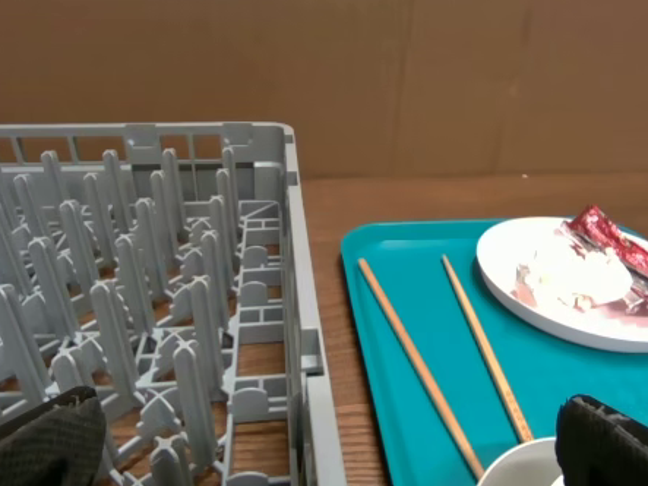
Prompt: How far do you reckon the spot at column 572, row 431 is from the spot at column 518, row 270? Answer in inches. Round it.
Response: Around 12 inches.

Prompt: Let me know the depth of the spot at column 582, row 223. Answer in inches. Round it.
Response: The depth is 17 inches.

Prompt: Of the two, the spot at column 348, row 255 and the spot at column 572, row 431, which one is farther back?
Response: That would be the spot at column 348, row 255.

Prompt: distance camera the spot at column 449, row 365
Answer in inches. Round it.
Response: About 13 inches.

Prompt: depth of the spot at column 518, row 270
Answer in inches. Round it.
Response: The spot at column 518, row 270 sits about 15 inches away.

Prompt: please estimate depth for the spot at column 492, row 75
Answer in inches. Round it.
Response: Roughly 23 inches from the viewpoint.

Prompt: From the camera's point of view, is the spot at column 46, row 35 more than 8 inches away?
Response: yes

